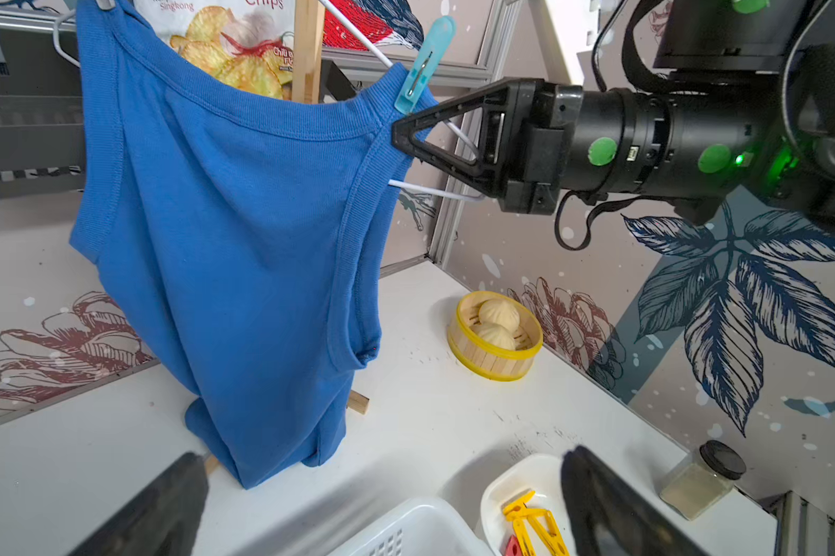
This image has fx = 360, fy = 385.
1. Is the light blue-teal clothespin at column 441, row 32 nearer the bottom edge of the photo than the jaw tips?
no
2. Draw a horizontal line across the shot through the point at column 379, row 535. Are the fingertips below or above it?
above
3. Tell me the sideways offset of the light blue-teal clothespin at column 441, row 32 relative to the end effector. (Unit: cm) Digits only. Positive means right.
4.0
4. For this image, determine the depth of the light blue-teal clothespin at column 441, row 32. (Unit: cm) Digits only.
22.0
